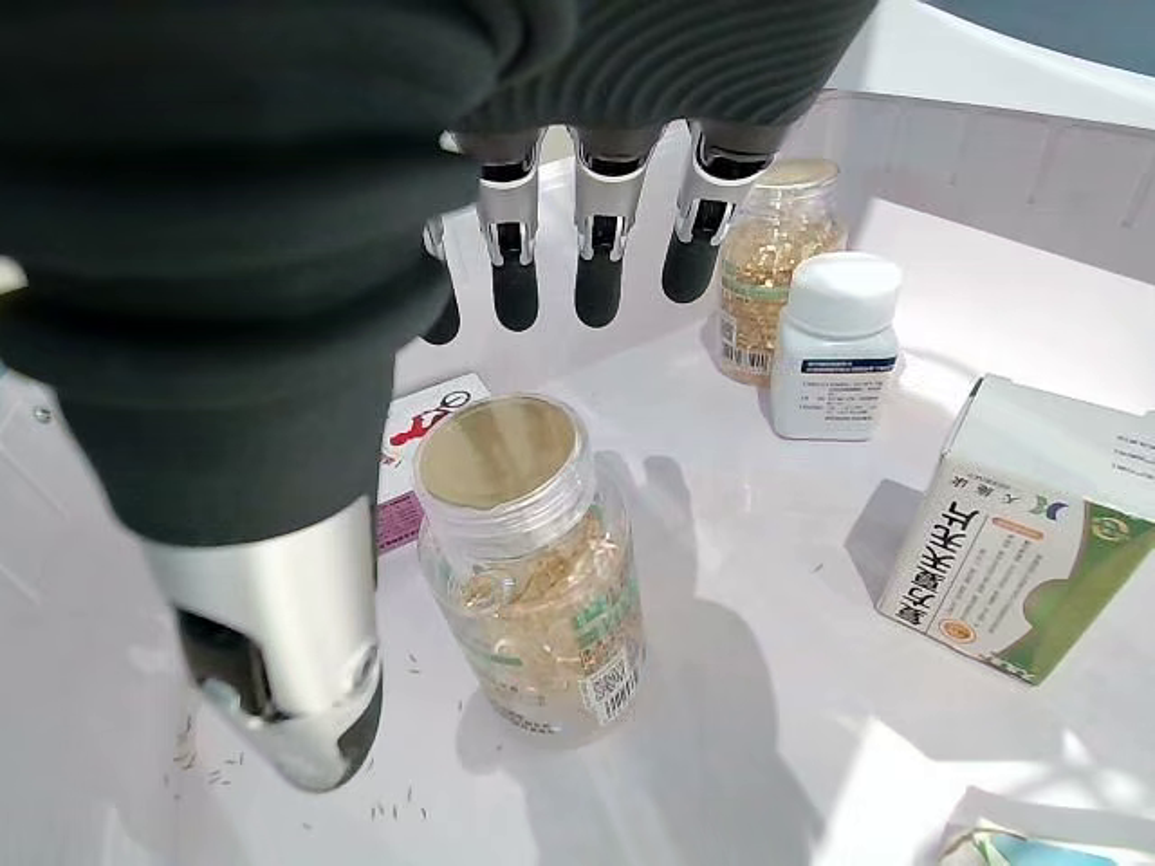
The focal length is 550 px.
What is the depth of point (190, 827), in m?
0.165
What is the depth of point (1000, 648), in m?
0.157
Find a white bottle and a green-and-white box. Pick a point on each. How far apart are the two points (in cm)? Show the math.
White bottle: at (840, 345), depth ≈ 21.7 cm
Green-and-white box: at (1029, 531), depth ≈ 13.6 cm
Gap in the image plane ≈ 6.0 cm
Depth gap = 21.7 − 13.6 = 8.1 cm
Total distance = √(gap in the image plane² + depth gap²) = √(6.0² + 8.1²) = 10.1 cm
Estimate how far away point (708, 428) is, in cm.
25.7
